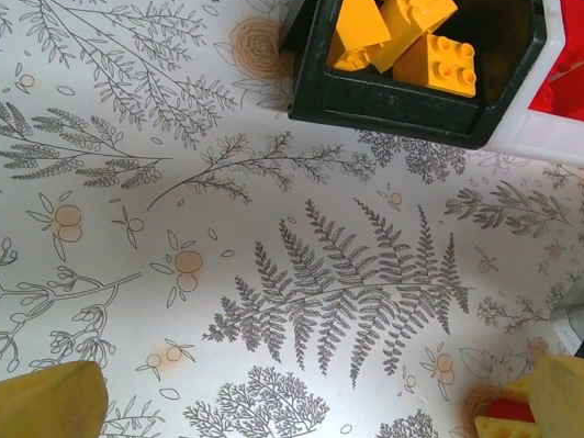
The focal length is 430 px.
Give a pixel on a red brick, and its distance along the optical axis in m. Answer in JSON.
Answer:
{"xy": [508, 404], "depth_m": 0.239}

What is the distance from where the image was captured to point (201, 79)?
0.762ft

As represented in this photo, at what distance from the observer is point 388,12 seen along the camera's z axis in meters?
0.235

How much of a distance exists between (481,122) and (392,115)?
0.053m

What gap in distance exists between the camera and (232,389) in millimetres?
206

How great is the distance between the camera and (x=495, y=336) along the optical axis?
0.258m

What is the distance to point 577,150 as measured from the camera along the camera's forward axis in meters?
0.264

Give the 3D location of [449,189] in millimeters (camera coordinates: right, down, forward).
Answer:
(101, -19, 269)

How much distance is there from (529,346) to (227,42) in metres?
0.262

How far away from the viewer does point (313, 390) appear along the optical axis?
0.713 ft

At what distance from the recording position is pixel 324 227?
0.779 feet

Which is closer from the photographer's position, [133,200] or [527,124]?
[133,200]

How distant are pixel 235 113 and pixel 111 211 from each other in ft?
0.269

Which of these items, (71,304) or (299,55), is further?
(299,55)

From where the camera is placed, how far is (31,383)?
0.082m

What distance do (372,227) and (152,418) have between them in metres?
0.149

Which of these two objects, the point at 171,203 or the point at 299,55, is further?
the point at 299,55

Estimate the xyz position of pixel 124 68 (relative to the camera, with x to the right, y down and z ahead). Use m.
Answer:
(-0.085, -0.077, 0.220)
